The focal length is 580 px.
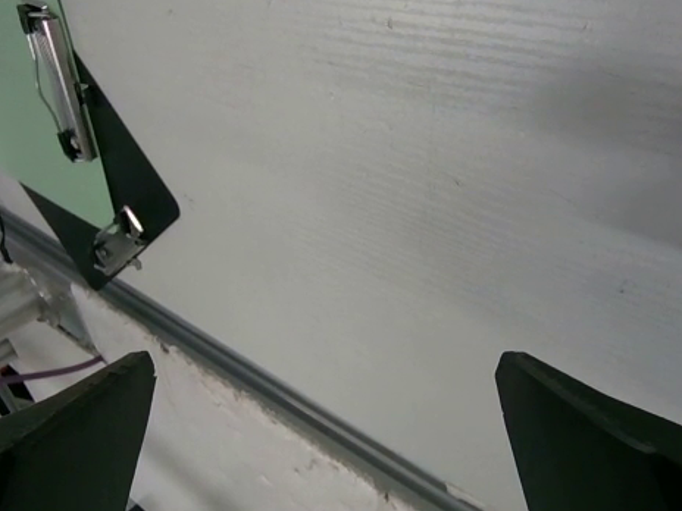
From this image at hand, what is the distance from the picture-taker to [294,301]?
31.0cm

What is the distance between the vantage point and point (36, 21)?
1.047 ft

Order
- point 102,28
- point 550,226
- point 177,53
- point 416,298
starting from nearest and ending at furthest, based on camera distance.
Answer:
point 550,226 → point 416,298 → point 177,53 → point 102,28

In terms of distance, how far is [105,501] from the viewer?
0.115 meters

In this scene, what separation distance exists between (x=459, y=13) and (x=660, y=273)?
0.098m

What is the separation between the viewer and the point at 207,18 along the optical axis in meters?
0.244

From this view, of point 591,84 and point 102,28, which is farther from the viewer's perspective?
point 102,28

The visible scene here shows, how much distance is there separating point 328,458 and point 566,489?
27.7 cm

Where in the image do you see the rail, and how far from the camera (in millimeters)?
[294, 411], 379 millimeters

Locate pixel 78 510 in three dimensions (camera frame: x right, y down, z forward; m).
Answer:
(-0.048, 0.047, 0.102)

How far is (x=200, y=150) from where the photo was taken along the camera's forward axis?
0.296 meters

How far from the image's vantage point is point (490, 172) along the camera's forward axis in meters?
0.194

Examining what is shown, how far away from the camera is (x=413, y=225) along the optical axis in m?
0.227

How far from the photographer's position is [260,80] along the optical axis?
0.242 metres

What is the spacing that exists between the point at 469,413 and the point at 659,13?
0.179 m

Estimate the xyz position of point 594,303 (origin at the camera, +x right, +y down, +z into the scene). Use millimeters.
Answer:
(84, 16, 193)

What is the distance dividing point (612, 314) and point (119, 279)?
0.382 meters

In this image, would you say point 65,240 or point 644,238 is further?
point 65,240
